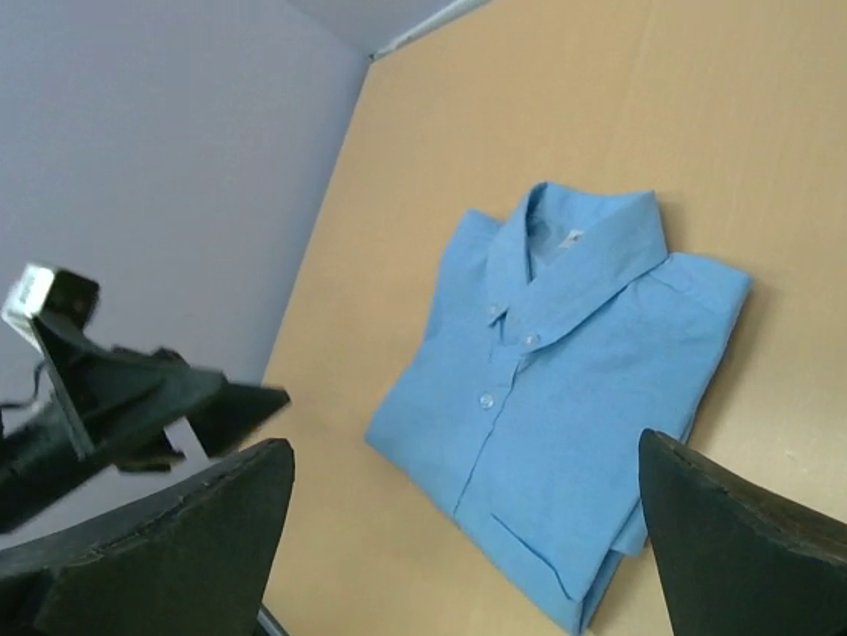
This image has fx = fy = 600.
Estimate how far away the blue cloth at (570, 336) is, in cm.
39.5
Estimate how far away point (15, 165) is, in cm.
66.4
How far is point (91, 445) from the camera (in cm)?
34.2
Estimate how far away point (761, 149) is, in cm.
35.9
